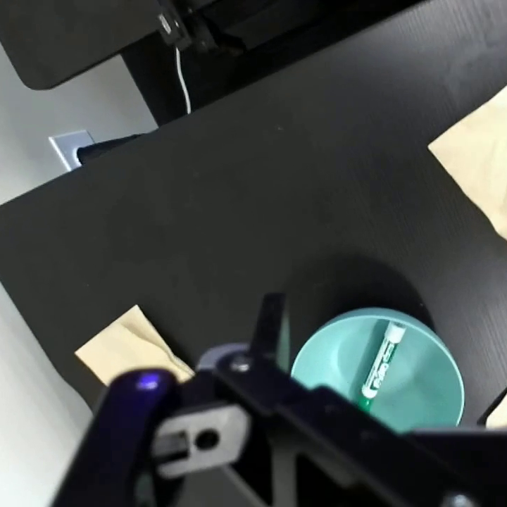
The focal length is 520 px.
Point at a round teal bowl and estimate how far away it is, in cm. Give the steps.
Location: (420, 400)
Endpoints: (317, 331), (463, 403)
Apparent size = √((463 - 317)² + (403 - 331)²) = 163 px
True size ≈ 16.5 cm
Distance = focal length × true size / apparent size = 520 × 16.5 / 163 = 52.6 cm
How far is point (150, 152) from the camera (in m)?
0.532
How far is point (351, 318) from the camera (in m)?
0.495
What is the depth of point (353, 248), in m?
0.537
